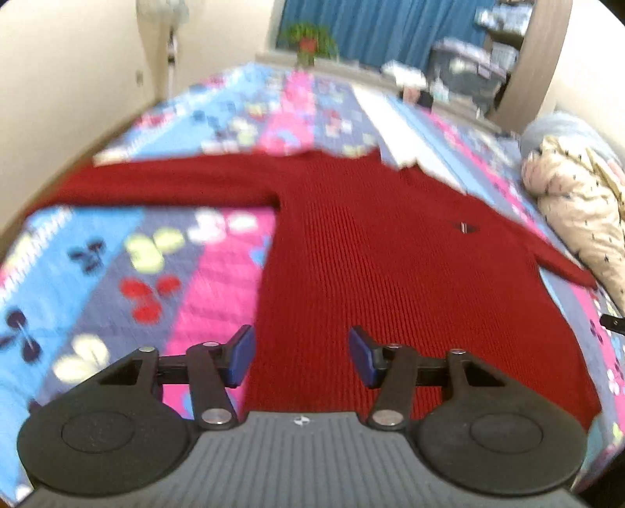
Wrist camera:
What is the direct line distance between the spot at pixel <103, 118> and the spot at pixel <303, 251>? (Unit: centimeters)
166.2 cm.
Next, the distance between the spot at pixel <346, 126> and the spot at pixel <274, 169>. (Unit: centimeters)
43.4 cm.
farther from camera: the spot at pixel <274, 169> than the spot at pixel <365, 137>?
No.
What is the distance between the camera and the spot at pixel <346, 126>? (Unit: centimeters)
76.0 cm.
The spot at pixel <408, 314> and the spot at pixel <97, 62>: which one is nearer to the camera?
The spot at pixel <408, 314>.
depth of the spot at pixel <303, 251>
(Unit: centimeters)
32.2 cm.
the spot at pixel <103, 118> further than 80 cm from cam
Yes.
